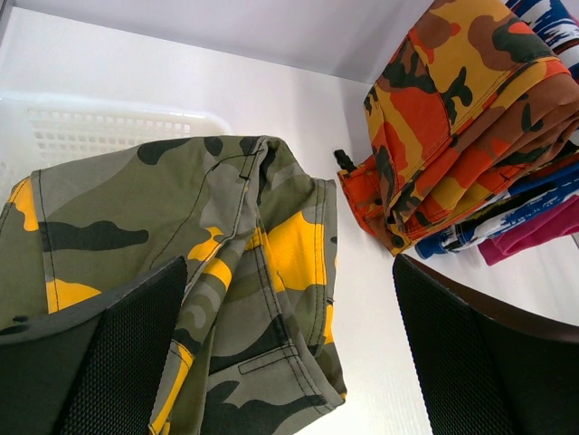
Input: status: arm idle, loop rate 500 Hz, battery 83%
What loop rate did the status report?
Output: 500 Hz
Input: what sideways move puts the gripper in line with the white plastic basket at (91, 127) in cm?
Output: Something like 22.0 cm left.
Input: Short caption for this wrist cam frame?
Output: Camo clothing near a gripper
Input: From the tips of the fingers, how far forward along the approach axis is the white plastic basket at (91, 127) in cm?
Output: Roughly 24.7 cm.
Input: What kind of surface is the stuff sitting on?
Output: It's on a plain white surface.
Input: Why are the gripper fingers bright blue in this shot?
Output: They aren't blue, the fingers are black.
